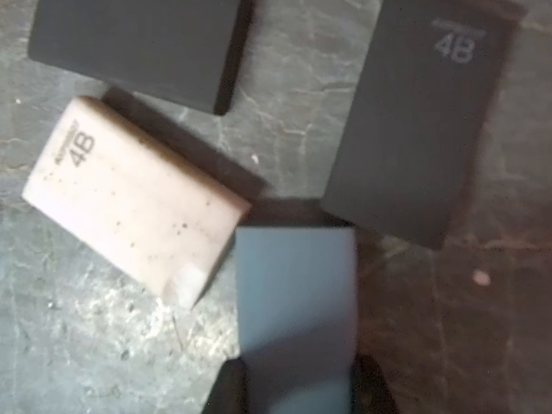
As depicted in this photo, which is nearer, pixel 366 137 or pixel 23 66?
pixel 366 137

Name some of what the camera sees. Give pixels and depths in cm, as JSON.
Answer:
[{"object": "eraser", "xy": [298, 294], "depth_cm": 9.5}]

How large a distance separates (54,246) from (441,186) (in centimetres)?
9.1

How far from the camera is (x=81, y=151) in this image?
0.100 meters

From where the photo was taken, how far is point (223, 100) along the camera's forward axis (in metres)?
0.096

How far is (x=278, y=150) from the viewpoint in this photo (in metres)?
0.101

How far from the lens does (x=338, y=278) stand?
3.66 inches

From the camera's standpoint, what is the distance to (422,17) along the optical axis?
0.269 ft

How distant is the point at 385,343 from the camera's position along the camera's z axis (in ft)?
0.336

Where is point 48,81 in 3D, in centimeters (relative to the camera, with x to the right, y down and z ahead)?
(-5.5, -2.9, 11.0)

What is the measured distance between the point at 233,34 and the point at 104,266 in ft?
0.198

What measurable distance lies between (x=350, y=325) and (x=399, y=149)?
1.34 inches

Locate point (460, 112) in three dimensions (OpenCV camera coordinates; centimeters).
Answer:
(3.5, -1.7, 8.3)

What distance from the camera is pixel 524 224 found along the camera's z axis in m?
0.093

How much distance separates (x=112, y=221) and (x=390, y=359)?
0.066 meters

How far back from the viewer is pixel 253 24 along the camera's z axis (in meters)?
0.098

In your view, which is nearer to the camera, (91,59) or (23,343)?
(91,59)
